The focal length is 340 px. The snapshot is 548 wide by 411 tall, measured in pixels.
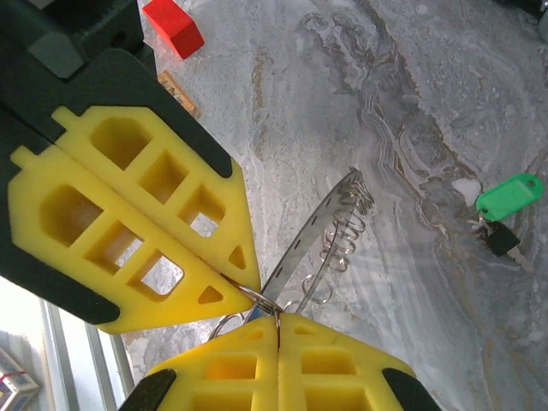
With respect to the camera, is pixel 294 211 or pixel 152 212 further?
pixel 294 211

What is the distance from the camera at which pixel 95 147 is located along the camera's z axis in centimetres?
7.1

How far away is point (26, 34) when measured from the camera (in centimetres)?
6.5

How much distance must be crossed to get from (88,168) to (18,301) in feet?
1.003

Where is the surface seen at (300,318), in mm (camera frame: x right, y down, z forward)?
(7, 30, 88)

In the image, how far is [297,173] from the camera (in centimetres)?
27.9

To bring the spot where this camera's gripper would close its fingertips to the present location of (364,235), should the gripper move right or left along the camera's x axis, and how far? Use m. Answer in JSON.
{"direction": "right", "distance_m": 0.066}

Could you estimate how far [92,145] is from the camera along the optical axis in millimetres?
71

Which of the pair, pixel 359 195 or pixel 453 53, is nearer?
pixel 359 195

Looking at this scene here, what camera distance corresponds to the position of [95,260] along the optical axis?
72mm

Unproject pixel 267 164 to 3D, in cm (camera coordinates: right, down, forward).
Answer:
(-0.7, -3.5, 28.7)

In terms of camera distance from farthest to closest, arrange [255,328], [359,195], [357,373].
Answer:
[359,195] > [255,328] > [357,373]

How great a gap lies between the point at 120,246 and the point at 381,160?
0.228 metres

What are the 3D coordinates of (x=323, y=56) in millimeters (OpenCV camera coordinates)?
(45, -139, 311)

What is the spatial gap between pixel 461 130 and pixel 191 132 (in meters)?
0.251

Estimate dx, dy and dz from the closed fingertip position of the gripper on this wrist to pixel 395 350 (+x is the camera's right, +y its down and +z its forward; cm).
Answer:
(7.9, 6.1, 12.8)

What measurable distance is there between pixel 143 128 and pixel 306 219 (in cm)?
19.9

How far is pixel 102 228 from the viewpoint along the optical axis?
7.1cm

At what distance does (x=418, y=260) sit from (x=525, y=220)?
80 mm

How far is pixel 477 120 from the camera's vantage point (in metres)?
0.263

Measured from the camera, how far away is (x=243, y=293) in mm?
89

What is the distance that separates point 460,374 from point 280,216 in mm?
163

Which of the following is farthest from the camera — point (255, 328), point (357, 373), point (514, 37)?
point (514, 37)

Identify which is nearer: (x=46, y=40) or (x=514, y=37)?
(x=46, y=40)

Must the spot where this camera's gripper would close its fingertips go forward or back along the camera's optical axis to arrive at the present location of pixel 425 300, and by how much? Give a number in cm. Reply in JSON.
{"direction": "forward", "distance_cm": 13.8}

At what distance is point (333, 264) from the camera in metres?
0.251

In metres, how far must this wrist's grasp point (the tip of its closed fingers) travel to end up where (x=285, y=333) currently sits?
0.016
